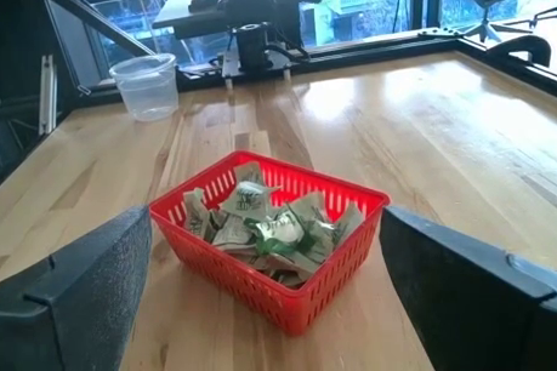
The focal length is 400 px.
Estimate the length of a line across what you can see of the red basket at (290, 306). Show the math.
Physical size ~ 15.2 cm
Edge pixels: (200, 173), (352, 274)
Apparent size = sqrt((352 - 200)**2 + (274 - 173)**2) = 182 px
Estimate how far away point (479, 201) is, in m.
0.343
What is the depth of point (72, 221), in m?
0.419
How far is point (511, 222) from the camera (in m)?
0.315
